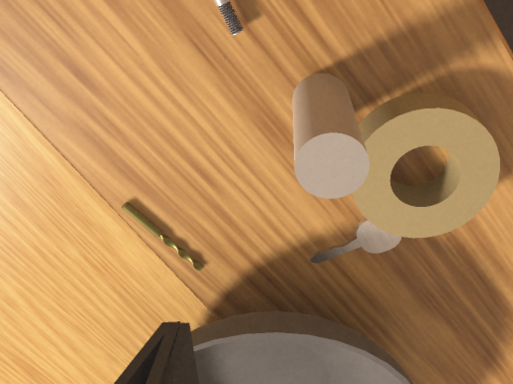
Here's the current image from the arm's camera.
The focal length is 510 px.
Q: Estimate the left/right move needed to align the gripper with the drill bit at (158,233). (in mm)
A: 85 left
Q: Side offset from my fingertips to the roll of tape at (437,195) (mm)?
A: 51 right
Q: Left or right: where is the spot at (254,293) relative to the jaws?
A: left
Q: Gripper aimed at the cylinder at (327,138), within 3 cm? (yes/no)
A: Yes
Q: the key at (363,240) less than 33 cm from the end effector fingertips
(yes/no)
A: Yes
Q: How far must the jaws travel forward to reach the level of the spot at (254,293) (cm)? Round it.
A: 15
